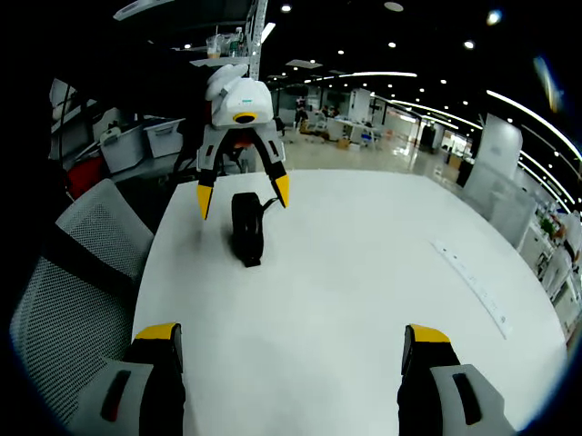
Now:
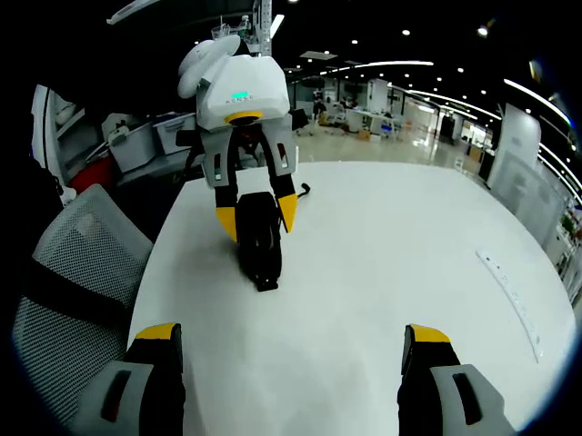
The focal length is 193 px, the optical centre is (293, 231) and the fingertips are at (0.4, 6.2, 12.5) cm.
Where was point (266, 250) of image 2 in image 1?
[253, 234]
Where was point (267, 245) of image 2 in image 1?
[253, 231]
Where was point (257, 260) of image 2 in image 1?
[246, 242]
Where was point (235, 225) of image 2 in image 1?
[231, 214]
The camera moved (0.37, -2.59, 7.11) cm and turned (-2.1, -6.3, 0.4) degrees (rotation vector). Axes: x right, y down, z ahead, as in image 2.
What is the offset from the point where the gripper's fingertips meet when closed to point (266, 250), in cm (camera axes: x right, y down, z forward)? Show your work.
Same point in image 1: (253, 234)
Lens distortion: small
Corrected for the turn = (253, 234) rotated by (2.1, 6.3, -0.4) degrees = (275, 227)
Disparity in y = 227 - 250 = -23 px
Pixels from centre = 227 - 231 = -4 px
Depth = (focal length * move down - pixels from centre * move ahead) / disparity = (193 * (-2.59) - (-4) * 7.11) / (-23) = (-499.87 - (-28.44)) / (-23) = -471.43 / (-23) = 20.5 cm
Right of the camera = (x - centre x) * depth / focal length = (266 - 293) * 20.5 / 193 = -2.9 cm
Down from the camera = (y - centre y) * depth / focal length = (250 - 231) * 20.5 / 193 = 2.0 cm
From the fingertips = (right, down, depth) - fingertips = (-2.9, 2.0, 20.5) - (0.4, 6.2, 12.5) = (-3.3, -4.2, 8.0) cm
Between the fingers? no
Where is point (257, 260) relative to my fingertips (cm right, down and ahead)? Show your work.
Same point in image 1: (246, 242)
Lens distortion: small
Corrected for the turn = (246, 242) rotated by (2.1, 6.3, -0.4) degrees = (268, 235)
Disparity in y = 235 - 260 = -25 px
Pixels from centre = 235 - 231 = 4 px
Depth = (focal length * move down - pixels from centre * move ahead) / disparity = (193 * (-2.59) - 4 * 7.11) / (-25) = (-499.87 - 28.44) / (-25) = -528.31 / (-25) = 21.1 cm
Right of the camera = (x - centre x) * depth / focal length = (257 - 293) * 21.1 / 193 = -3.9 cm
Down from the camera = (y - centre y) * depth / focal length = (260 - 231) * 21.1 / 193 = 3.2 cm
From the fingertips = (right, down, depth) - fingertips = (-3.9, 3.2, 21.1) - (0.4, 6.2, 12.5) = (-4.3, -3.0, 8.6) cm
Between the fingers? no
